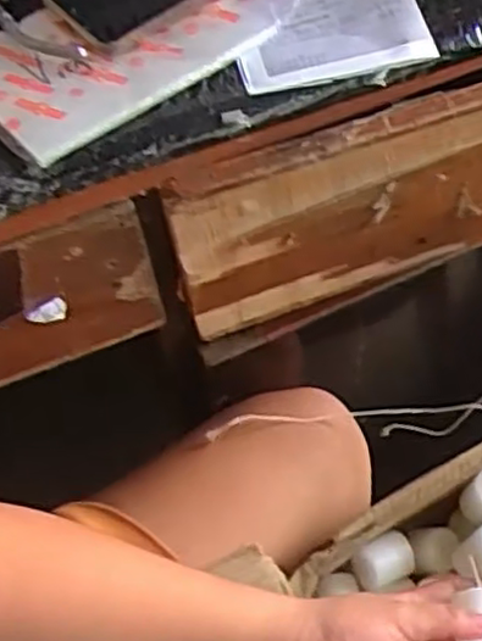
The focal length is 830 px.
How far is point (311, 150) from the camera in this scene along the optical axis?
1.724ft

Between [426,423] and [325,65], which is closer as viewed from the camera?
[325,65]

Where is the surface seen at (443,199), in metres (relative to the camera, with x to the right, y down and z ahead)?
(0.147, -0.088, 0.586)

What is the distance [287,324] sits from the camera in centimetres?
63.9

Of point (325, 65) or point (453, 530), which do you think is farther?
point (453, 530)

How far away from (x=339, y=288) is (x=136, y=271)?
0.507 ft

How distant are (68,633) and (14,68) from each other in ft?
1.083

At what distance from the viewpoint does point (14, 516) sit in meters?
0.489

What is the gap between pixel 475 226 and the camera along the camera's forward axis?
0.618 metres

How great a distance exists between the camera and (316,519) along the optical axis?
2.011 feet

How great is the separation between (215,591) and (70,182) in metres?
0.248

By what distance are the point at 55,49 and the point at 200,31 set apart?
0.293ft

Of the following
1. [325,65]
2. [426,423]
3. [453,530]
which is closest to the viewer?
[325,65]

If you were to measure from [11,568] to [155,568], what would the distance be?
7.6 cm

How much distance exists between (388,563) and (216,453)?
168 millimetres

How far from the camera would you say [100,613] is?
0.469 m

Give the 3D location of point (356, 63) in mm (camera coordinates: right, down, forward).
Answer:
(74, -161, 515)

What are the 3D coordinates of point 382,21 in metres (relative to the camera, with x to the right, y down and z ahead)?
(0.093, -0.195, 0.530)

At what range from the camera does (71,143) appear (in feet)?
1.624

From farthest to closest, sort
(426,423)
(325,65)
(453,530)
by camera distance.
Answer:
(426,423), (453,530), (325,65)

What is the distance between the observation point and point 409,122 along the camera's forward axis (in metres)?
0.534

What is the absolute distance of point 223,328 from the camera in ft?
1.977
